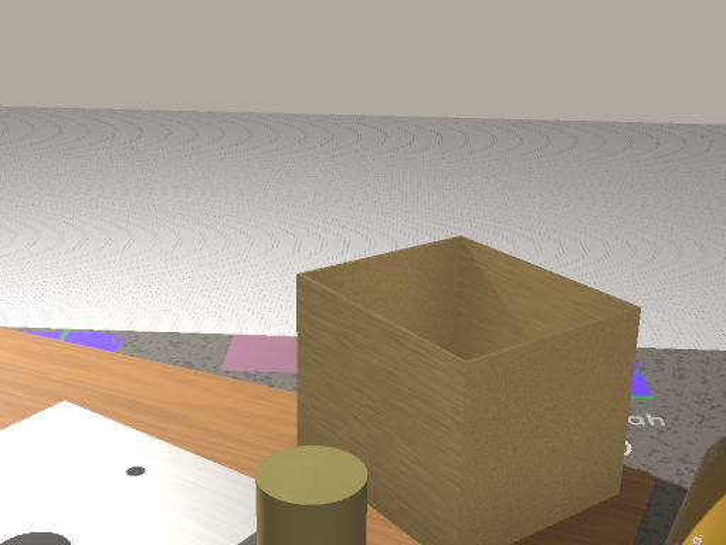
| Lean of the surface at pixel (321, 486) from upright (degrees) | 90 |
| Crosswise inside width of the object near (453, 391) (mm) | 103 |
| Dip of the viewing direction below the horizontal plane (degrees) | 20 |
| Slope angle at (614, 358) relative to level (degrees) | 90 |
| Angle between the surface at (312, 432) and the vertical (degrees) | 0 |
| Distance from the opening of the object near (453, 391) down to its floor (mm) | 96 |
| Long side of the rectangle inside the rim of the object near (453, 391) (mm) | 120 |
